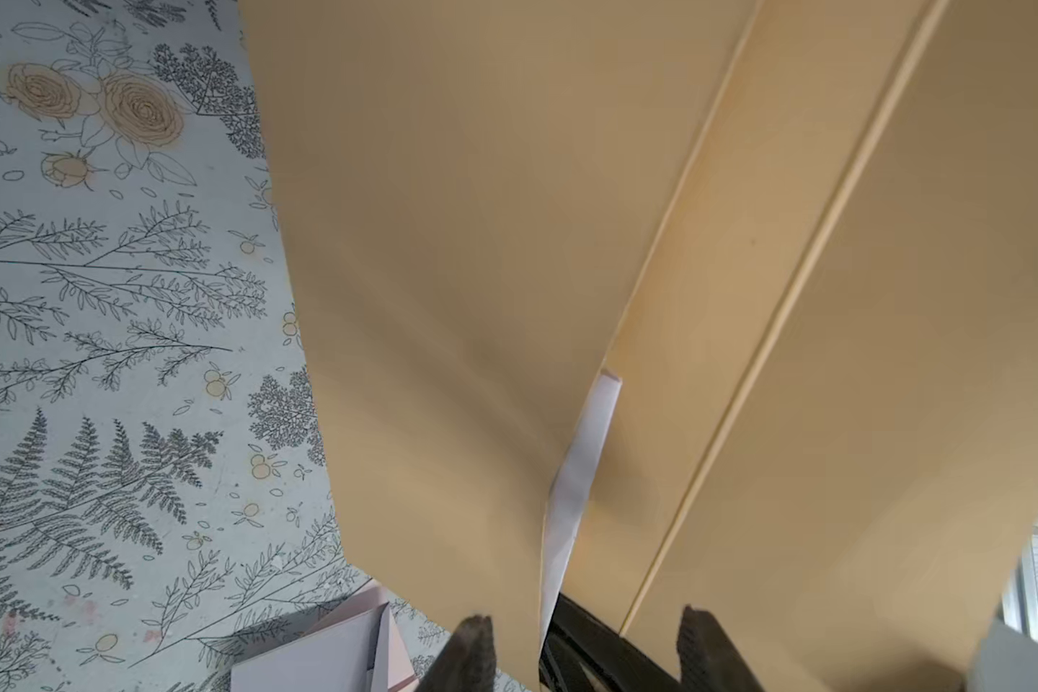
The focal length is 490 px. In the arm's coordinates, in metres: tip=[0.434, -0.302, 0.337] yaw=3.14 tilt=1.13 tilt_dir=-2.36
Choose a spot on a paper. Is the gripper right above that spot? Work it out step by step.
Paper: at (564, 534)
Spot straight below the gripper: (95, 535)
Offset right in the picture ≈ 0.023 m
Offset up in the picture ≈ 0.015 m
Picture right, in the arm's axes = (cos(yaw), sin(yaw)) = (cos(3.14), sin(3.14)) = (-1.000, 0.002)
Picture up, in the arm's axes = (-sin(yaw), cos(yaw)) = (-0.002, -1.000)
Move = offset right × picture right + offset up × picture up = 0.023 × (-1.000, 0.002) + 0.015 × (-0.002, -1.000) = (-0.023, -0.015) m
New position = tip + move = (0.434, -0.302) + (-0.023, -0.015) = (0.411, -0.317) m
Length of the move = √((-0.023)² + (-0.015)²) = 0.027 m
Lined up (within 0.02 m)? 0.027 ≥ 0.02, so no
